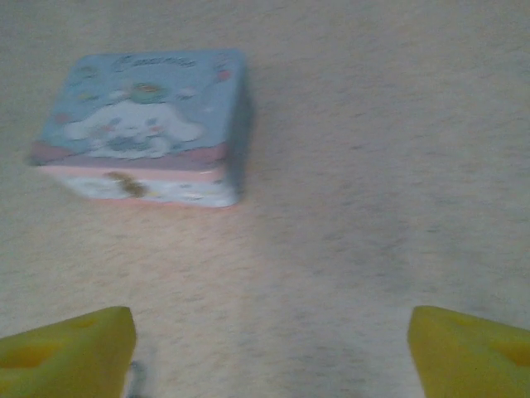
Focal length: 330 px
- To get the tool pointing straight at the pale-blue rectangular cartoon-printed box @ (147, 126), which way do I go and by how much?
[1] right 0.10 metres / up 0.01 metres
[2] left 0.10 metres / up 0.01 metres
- 2
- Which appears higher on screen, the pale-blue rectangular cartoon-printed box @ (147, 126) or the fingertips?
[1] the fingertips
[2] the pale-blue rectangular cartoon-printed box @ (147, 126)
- 2
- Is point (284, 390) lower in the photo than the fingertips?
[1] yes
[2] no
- 1
